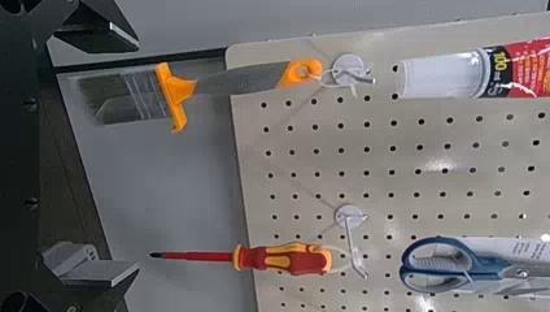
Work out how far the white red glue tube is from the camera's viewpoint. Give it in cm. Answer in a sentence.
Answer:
The depth at the white red glue tube is 19.1 cm.
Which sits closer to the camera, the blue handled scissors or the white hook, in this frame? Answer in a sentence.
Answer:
Comparing the blue handled scissors and the white hook, the smaller distance from the camera belongs to the blue handled scissors.
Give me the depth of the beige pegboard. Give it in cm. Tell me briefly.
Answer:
The depth of the beige pegboard is 32.1 cm.
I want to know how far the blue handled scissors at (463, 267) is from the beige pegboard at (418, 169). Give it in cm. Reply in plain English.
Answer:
Straight-line distance, the blue handled scissors at (463, 267) to the beige pegboard at (418, 169): 11.0 cm.
